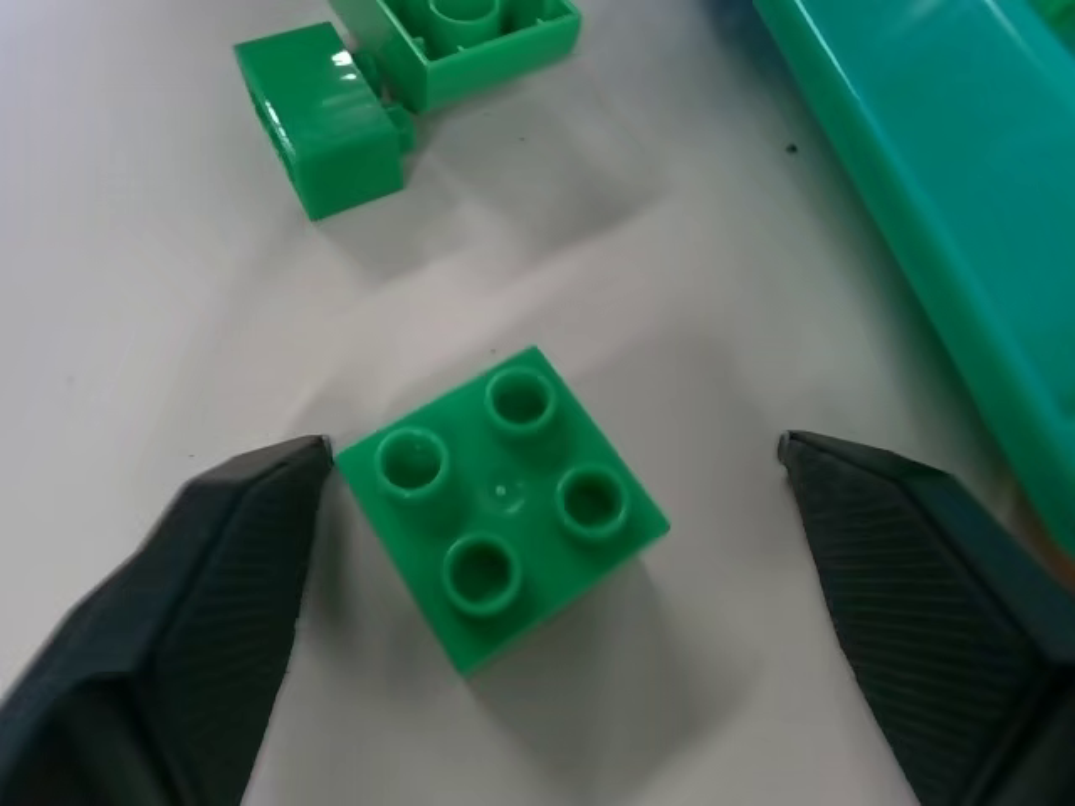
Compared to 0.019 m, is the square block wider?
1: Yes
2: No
1: Yes
